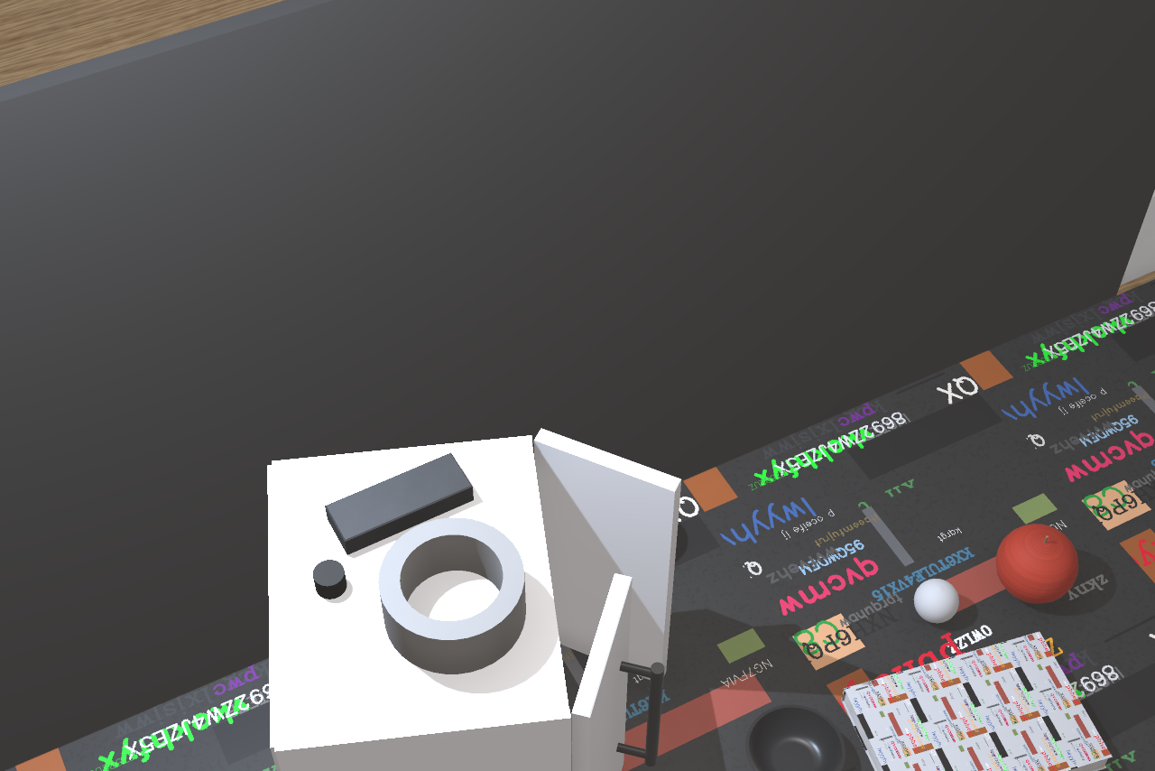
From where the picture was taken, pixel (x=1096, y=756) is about 5 feet away.
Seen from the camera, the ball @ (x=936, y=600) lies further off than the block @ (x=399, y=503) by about 1 foot.
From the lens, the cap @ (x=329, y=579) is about 4 feet away.
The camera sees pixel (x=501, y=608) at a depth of 4 feet.
